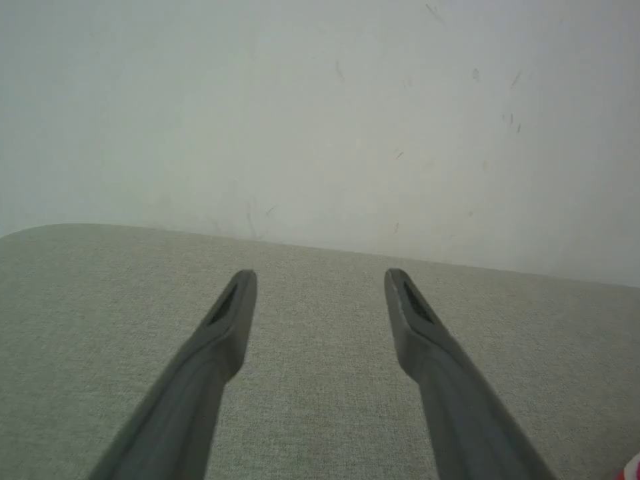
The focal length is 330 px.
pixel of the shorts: no shorts in this image
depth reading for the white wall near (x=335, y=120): 500 mm
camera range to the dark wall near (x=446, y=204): no dark wall visible
